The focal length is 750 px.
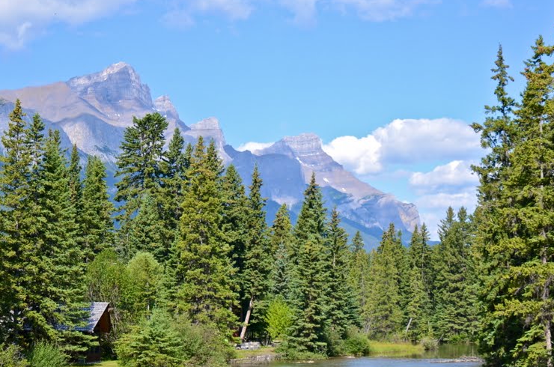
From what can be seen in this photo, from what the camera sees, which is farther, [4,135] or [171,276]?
[171,276]

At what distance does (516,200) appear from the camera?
3853cm

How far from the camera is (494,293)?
43374 mm

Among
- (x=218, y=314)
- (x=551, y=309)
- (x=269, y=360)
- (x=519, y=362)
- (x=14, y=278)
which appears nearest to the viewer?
(x=551, y=309)

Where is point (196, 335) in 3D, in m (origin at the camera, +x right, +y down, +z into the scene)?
(-5.91, 11.17, 54.78)

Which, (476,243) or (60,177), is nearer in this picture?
(476,243)

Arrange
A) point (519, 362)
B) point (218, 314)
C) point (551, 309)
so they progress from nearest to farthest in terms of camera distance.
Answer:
point (551, 309)
point (519, 362)
point (218, 314)

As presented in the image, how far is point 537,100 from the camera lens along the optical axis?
37.0m

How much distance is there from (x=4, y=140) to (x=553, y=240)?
36340mm

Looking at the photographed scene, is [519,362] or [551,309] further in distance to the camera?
[519,362]

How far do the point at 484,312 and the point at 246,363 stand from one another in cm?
2606

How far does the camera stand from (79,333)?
54079 millimetres

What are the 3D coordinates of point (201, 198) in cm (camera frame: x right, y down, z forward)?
(-652, 132, 6447)

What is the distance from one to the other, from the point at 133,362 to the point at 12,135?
57.8 ft

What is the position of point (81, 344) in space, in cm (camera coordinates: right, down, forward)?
(-1494, 1231, 5693)

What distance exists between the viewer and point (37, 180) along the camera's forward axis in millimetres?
52144

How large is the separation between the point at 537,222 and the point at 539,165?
5894 millimetres

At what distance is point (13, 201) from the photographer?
49.9m

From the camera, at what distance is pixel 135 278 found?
67017mm

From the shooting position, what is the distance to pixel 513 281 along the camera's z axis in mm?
34677

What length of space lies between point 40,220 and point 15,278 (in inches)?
164

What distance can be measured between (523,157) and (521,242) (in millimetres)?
3990

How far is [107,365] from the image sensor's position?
53756 millimetres
